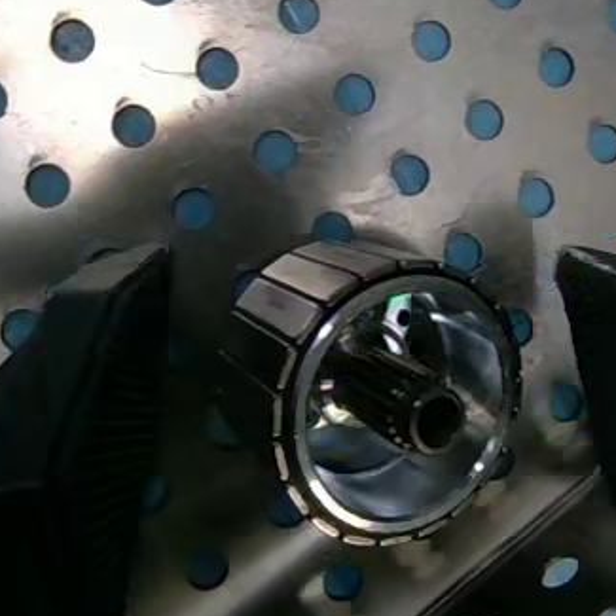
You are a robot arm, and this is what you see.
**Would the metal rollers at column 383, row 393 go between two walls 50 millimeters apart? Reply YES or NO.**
YES.

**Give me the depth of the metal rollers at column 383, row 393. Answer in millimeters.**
91

